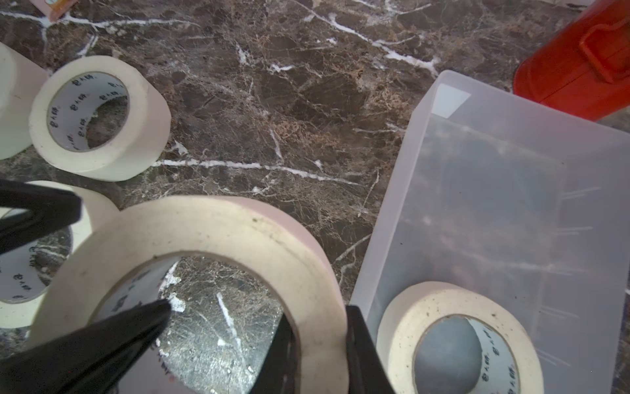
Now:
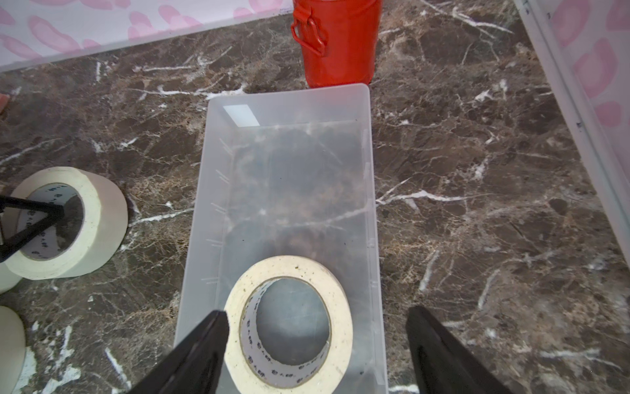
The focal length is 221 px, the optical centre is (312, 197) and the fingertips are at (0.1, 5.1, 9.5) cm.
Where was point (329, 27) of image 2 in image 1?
out of view
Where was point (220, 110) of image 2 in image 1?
[436, 88]
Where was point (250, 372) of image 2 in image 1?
out of view
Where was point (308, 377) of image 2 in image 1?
out of view
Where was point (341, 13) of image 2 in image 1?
out of view
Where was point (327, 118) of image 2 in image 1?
[531, 145]
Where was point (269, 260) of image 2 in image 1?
[462, 293]
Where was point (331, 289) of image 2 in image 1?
[528, 356]
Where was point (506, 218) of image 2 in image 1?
out of view
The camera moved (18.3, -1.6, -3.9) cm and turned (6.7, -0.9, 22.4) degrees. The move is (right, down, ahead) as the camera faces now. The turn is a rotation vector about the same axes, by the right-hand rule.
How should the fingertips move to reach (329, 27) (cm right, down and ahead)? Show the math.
Match in image 1: out of view, so can't triangulate
Depth by eye ≈ 20.2 cm
Right of the camera ≈ 1.6 cm
Down from the camera ≈ -14.6 cm
From the fingertips = (right, down, depth) - fingertips = (1.6, -14.6, 20.2) - (0.1, 5.1, 9.5) = (1.5, -19.7, 10.7) cm
Between the fingers? no
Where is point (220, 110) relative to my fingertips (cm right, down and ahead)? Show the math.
Match in image 1: (436, 88)
Lens distortion: small
Without the rotation = (436, 88) rotated by (-6.7, 0.9, -22.4) degrees = (389, 81)
Parallax in x = 389 - 220 = 169 px
Pixels from centre = 389 - 312 = 77 px
Depth = (focal length * move right - pixels from centre * move ahead) / parallax = (221 * 18.3 - 77 * (-3.9)) / 169 = (4044.3 - (-300.3)) / 169 = 4344.6 / 169 = 25.7 cm
Right of the camera ≈ -10.7 cm
Down from the camera ≈ -9.4 cm
From the fingertips = (right, down, depth) - fingertips = (-10.7, -9.4, 25.7) - (0.1, 5.1, 9.5) = (-10.8, -14.5, 16.2) cm
Between the fingers? no
